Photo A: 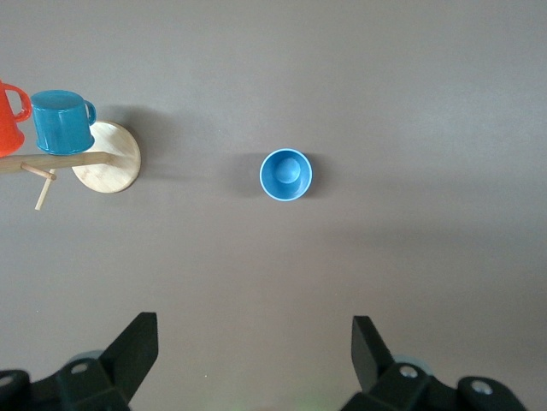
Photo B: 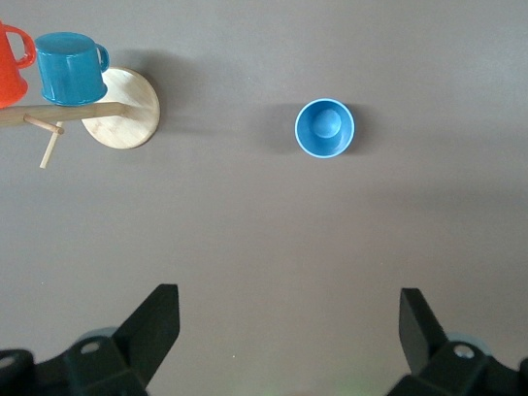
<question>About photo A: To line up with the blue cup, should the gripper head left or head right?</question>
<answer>left</answer>
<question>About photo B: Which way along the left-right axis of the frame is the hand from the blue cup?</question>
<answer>right</answer>
